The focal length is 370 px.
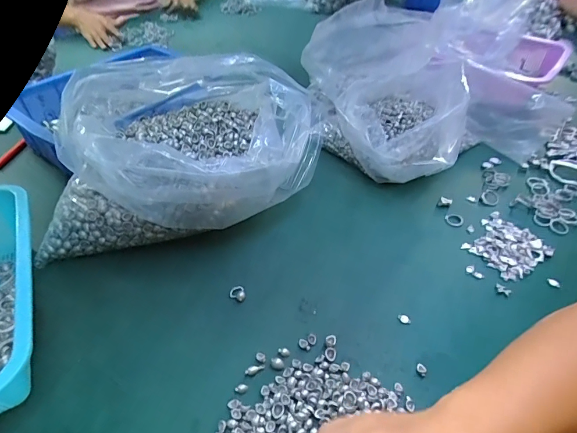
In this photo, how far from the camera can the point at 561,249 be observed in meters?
0.430

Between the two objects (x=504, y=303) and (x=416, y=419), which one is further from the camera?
(x=504, y=303)

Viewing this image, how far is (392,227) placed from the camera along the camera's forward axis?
0.473 metres

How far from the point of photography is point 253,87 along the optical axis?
0.465 metres

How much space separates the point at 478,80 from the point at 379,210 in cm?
25.1

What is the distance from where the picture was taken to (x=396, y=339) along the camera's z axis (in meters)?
0.362

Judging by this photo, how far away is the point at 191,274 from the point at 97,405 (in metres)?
0.150

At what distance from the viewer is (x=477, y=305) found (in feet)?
1.271

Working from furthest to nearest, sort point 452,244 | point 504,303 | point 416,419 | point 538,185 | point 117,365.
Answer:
1. point 538,185
2. point 452,244
3. point 504,303
4. point 117,365
5. point 416,419

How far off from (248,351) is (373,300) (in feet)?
0.472

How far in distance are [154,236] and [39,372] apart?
0.546 ft

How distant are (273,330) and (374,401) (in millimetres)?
114

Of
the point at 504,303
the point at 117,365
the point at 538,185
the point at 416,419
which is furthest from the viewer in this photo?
the point at 538,185

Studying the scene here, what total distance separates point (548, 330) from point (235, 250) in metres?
0.311

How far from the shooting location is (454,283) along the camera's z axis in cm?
41.0

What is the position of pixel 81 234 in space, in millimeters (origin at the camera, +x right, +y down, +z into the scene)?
(-237, 21, 418)

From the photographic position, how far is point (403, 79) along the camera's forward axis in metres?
0.550

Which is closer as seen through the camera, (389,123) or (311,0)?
(389,123)

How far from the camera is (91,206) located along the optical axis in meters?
0.418

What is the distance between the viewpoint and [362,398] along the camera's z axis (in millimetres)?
316

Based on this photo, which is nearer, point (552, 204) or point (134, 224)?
point (134, 224)

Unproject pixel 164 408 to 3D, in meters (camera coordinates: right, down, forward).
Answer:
(-0.107, 0.165, 0.315)

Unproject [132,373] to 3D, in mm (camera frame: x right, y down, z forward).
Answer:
(-144, 145, 337)
